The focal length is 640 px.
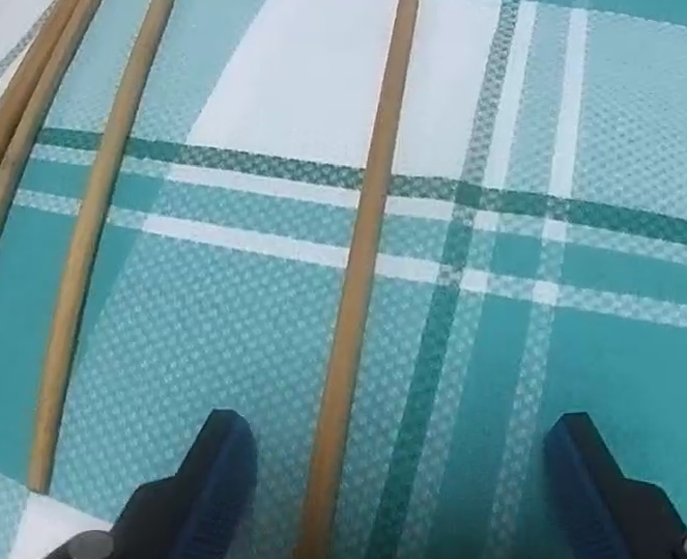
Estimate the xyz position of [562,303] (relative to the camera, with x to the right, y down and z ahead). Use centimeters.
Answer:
(4.8, 0.6, 13.5)

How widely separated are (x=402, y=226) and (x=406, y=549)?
7.3cm

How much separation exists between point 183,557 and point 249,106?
0.126 m

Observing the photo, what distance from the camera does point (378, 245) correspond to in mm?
147

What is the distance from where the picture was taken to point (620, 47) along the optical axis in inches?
6.60

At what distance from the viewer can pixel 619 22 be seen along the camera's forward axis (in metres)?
0.173

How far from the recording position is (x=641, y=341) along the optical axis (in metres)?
0.128

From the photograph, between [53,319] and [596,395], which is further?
[53,319]

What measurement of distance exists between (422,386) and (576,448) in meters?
0.038

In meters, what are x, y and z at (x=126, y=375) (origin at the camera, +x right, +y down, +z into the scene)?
(-0.050, 0.022, 0.140)

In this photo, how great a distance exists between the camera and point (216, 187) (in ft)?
0.530

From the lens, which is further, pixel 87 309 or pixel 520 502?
pixel 87 309

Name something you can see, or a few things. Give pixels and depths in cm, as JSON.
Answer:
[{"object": "single chopstick", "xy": [102, 178], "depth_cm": 16.5}]

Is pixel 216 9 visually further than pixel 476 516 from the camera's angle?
Yes

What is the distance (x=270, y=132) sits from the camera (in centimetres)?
16.8

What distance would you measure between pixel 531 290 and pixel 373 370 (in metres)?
0.039

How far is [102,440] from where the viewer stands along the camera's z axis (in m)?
0.133

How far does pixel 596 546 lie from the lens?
0.086m
